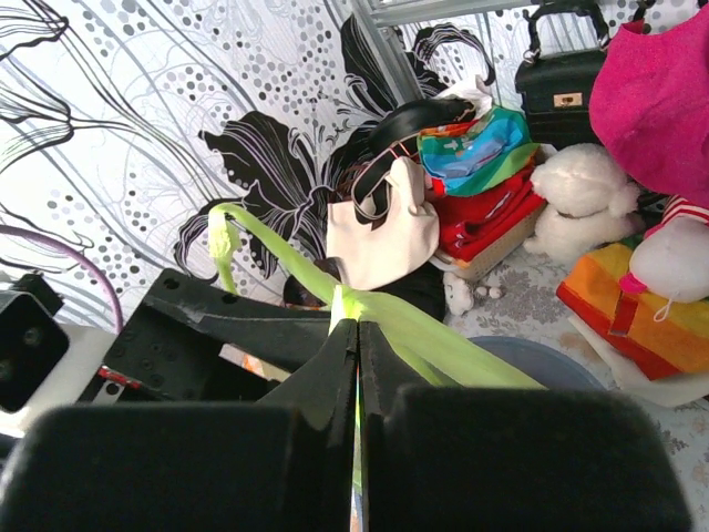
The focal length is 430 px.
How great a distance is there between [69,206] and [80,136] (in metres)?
0.113

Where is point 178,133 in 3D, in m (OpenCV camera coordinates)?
(-0.309, -0.242, 0.746)

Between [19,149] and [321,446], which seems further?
[19,149]

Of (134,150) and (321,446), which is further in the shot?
(134,150)

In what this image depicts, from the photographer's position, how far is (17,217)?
652mm

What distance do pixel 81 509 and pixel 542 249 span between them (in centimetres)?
82.6

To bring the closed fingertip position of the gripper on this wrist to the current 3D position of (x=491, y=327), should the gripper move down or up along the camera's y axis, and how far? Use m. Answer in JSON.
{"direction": "down", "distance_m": 0.081}

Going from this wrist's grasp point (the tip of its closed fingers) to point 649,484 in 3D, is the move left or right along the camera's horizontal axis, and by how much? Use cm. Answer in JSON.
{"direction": "right", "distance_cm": 2.1}

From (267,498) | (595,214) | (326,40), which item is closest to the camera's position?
(267,498)

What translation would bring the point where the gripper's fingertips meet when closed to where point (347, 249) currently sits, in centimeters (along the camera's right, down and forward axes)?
(-1.9, -6.6, 77.8)

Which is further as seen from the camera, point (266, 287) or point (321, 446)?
point (266, 287)

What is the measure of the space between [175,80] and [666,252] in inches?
31.03

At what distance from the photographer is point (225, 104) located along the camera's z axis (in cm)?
77.5

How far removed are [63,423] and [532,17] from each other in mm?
717

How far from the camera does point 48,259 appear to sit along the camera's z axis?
0.696 metres

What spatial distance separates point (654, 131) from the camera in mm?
455

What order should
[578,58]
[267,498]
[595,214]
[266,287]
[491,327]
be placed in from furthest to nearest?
[266,287] > [491,327] > [595,214] > [578,58] > [267,498]

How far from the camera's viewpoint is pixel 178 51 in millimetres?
701

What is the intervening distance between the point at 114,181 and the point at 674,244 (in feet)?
2.773

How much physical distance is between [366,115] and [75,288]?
673 millimetres

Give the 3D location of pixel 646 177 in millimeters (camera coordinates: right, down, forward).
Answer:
(350, -114, 513)

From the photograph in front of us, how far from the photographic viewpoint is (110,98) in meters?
0.668

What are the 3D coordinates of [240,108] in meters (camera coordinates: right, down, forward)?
(-0.213, -0.304, 0.793)

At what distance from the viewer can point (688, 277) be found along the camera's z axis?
1.779 feet

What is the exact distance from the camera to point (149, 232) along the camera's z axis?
0.776 metres

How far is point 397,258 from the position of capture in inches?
32.68

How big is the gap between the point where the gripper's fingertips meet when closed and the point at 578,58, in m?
0.605
